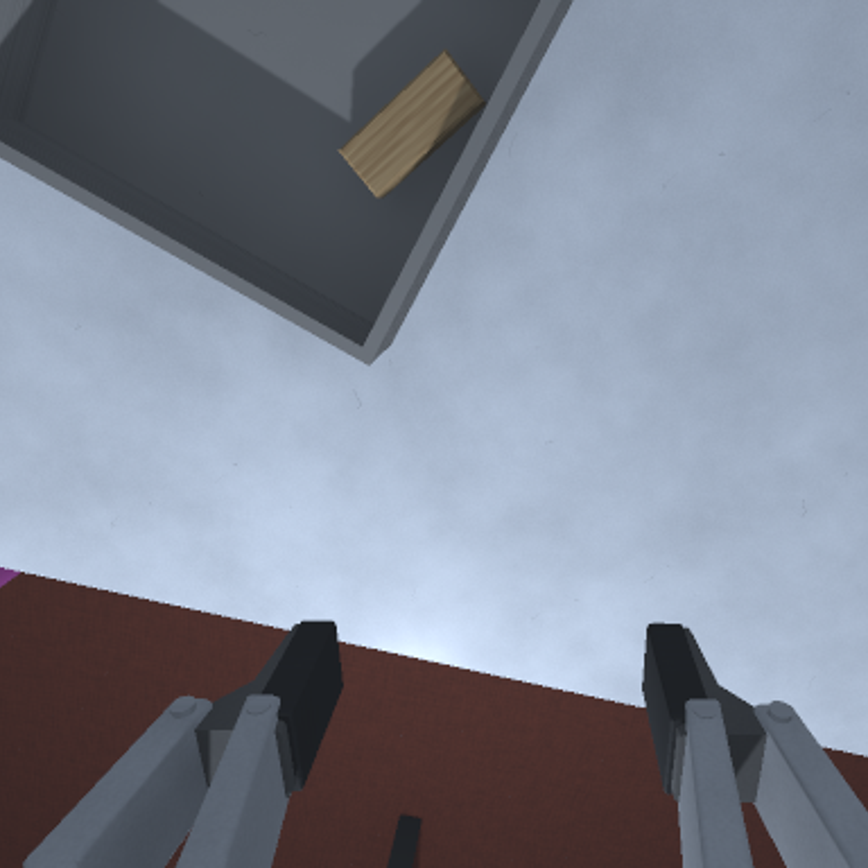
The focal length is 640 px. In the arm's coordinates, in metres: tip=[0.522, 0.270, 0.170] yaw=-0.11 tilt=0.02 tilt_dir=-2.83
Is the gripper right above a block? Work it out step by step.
Block: at (412, 125)
Going straight down, the gripper lands at: (516, 466)
Error right in the image ≈ -0.033 m
Error up in the image ≈ 0.127 m
Image right, in the arm's axes = (cos(yaw), sin(yaw)) = (cos(-0.11), sin(-0.11)) = (0.994, -0.110)
Image up, in the arm's axes = (-sin(yaw), cos(yaw)) = (0.110, 0.994)
Move = error right * image right + error up * image up = -0.033 * (0.994, -0.110) + 0.127 * (0.110, 0.994) = (-0.019, 0.130) m
Target = tip + move = (0.522, 0.270) + (-0.019, 0.130) = (0.503, 0.400) m
Distance to move = sqrt((-0.019)^2 + 0.130^2) = 0.131 m
Lined up (within 0.02 m)? 0.131 >= 0.02, so no
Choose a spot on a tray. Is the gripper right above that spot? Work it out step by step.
Tray: at (249, 132)
Going straight down, the gripper lands at: (516, 466)
Error right in the image ≈ -0.092 m
Error up in the image ≈ 0.126 m
Image right, in the arm's axes = (cos(yaw), sin(yaw)) = (cos(-0.11), sin(-0.11)) = (0.994, -0.110)
Image up, in the arm's axes = (-sin(yaw), cos(yaw)) = (0.110, 0.994)
Move = error right * image right + error up * image up = -0.092 * (0.994, -0.110) + 0.126 * (0.110, 0.994) = (-0.078, 0.135) m
Target = tip + move = (0.522, 0.270) + (-0.078, 0.135) = (0.444, 0.405) m
Distance to move = sqrt((-0.078)^2 + 0.135^2) = 0.156 m
Lined up (within 0.02 m)? 0.156 >= 0.02, so no
